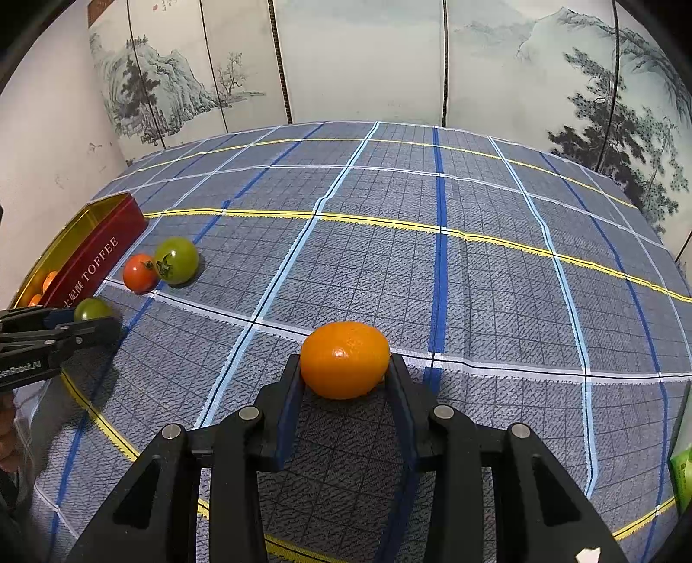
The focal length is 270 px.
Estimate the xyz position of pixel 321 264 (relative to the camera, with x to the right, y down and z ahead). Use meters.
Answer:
(-0.015, -0.020, 0.179)

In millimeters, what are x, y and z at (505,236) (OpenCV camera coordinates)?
(132, -47, 185)

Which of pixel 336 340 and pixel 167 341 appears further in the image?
pixel 167 341

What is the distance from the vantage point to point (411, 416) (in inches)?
3.03

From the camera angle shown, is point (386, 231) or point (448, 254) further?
point (386, 231)

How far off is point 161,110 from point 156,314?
1.489m

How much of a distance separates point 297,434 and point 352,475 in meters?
0.031

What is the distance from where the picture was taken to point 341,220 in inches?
8.24

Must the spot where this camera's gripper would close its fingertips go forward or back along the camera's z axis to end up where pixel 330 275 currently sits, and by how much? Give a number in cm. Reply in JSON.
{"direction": "forward", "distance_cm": 4.2}

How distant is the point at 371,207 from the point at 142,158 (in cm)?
82.1

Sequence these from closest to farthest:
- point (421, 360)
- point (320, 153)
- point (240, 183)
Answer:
1. point (421, 360)
2. point (240, 183)
3. point (320, 153)

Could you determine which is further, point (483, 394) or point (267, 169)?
point (267, 169)

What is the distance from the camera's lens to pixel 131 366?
0.135 metres

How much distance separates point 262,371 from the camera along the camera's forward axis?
0.131 meters

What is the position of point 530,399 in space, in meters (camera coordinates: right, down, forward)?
(0.096, 0.055, 0.104)

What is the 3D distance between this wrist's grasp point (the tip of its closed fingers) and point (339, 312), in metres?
0.035

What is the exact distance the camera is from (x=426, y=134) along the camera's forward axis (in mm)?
360

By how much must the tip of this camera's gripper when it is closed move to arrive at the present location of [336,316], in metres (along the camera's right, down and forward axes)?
(-0.005, -0.024, 0.021)

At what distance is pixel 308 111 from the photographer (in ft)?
2.313

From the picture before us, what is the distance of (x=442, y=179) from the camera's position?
249 mm

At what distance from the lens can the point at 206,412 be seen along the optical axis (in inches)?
4.59

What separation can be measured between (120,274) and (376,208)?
0.262 meters

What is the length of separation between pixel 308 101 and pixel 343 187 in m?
0.675

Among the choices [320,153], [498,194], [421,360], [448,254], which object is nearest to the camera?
[421,360]

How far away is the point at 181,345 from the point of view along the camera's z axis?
144 mm

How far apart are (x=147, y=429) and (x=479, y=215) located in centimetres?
29.1

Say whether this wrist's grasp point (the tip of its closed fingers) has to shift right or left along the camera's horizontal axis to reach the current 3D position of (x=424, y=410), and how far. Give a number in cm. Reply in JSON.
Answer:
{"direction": "right", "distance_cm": 2.6}
